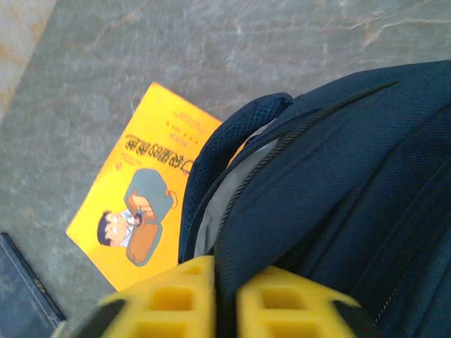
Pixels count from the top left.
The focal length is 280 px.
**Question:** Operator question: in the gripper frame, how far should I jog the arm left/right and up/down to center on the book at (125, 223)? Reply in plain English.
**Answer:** It's 114mm to the left and 116mm down in the gripper's frame.

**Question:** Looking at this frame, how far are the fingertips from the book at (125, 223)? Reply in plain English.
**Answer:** Approximately 240mm.

